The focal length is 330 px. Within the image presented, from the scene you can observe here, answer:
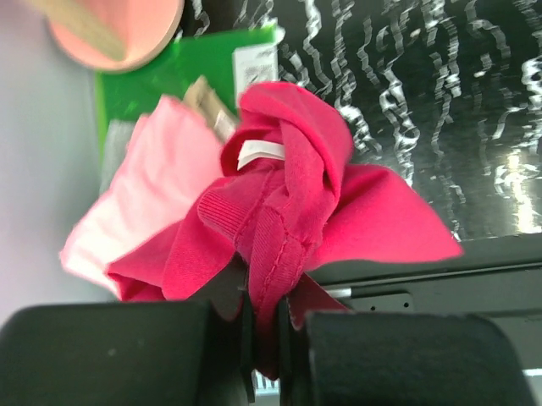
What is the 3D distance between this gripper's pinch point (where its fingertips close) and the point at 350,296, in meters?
0.30

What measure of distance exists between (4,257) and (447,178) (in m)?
0.49

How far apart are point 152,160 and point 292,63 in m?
0.21

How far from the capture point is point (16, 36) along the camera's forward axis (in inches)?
14.29

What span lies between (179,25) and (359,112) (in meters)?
0.26

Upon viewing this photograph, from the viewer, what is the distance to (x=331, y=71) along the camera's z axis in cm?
40.6

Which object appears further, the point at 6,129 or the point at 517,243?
the point at 517,243

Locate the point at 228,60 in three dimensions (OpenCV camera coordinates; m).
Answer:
(-0.055, -0.183, 0.412)

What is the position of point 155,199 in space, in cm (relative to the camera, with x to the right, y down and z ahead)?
(-12.9, -0.8, 36.5)

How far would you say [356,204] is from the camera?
138 mm

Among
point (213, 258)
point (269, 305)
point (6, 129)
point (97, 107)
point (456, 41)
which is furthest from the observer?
point (97, 107)

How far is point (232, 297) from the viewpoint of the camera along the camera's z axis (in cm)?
8.3

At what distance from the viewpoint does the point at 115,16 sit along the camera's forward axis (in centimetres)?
40.2

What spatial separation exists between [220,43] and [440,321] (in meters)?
0.45

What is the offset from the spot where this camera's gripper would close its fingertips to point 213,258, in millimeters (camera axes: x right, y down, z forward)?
(-22, 2, -14)

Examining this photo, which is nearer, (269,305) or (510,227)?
(269,305)

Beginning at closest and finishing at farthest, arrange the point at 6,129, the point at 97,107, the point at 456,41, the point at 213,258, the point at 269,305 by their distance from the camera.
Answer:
the point at 269,305
the point at 213,258
the point at 6,129
the point at 456,41
the point at 97,107

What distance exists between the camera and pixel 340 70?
405 millimetres

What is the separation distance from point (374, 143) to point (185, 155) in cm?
22.6

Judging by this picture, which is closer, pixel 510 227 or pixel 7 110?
pixel 7 110

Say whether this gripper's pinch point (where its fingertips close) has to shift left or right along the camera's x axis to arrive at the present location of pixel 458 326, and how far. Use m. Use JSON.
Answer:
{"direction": "right", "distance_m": 0.020}

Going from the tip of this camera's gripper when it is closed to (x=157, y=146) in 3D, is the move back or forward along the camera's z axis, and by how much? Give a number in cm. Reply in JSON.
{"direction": "forward", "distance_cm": 20.8}

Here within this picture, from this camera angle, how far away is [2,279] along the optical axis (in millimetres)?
316

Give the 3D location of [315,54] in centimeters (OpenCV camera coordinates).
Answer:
(5.4, -18.8, 40.7)

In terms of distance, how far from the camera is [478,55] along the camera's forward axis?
387 millimetres

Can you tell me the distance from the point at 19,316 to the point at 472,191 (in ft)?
1.48

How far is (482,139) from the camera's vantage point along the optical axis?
1.283 ft
